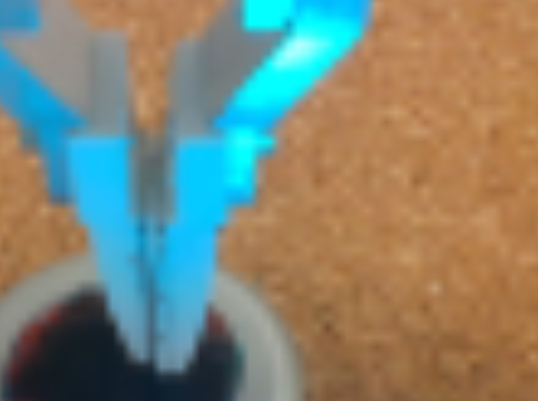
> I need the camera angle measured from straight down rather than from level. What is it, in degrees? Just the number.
44
